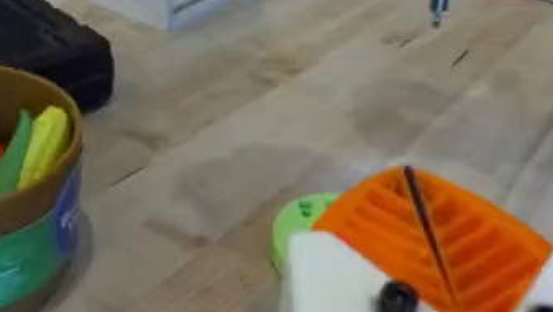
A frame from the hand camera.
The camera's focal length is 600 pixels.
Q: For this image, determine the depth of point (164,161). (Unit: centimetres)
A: 45.6 cm
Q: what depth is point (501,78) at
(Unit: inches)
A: 25.3 in
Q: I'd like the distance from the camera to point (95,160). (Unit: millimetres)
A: 448 mm
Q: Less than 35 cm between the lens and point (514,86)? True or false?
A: false
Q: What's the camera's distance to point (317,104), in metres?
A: 0.553 m
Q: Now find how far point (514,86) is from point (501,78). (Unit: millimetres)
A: 19 mm
